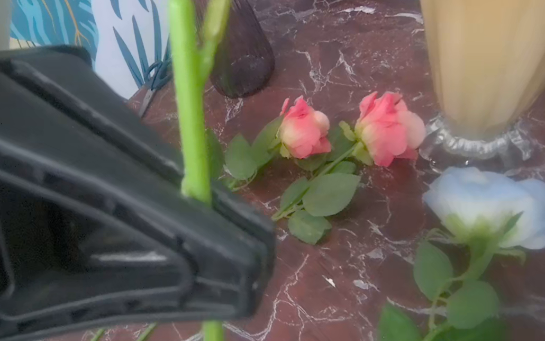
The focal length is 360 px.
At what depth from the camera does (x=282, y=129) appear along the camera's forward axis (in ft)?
1.406

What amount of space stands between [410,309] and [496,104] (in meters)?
0.171

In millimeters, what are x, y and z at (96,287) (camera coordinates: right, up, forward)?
(-42, -26, 79)

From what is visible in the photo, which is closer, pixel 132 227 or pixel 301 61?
pixel 132 227

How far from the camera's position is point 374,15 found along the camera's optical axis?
0.575 meters

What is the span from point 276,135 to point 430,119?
0.170 m

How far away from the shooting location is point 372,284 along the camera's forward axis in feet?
1.158

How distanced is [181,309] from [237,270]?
17 millimetres

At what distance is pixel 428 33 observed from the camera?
0.305 meters

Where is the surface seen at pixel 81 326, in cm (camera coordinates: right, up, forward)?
(-4.6, -3.5, 7.8)

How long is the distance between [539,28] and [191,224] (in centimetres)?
27.3

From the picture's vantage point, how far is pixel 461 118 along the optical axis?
35.0 cm

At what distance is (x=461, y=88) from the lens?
31.7 centimetres

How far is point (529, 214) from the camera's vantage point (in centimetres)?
31.2

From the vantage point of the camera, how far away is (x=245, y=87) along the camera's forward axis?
20.98 inches

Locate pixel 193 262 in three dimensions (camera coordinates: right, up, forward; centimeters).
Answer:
(-1.6, -1.7, 7.1)

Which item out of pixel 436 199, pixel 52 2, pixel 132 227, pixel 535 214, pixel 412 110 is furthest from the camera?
pixel 52 2

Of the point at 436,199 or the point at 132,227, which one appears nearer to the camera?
the point at 132,227

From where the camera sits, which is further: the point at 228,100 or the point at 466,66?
the point at 228,100

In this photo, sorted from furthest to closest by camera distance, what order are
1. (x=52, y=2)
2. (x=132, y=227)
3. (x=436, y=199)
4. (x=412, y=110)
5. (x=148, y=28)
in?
(x=148, y=28) → (x=52, y=2) → (x=412, y=110) → (x=436, y=199) → (x=132, y=227)

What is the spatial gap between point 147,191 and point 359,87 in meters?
0.464

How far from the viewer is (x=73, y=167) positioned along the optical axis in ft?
0.209

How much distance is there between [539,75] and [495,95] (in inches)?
1.09
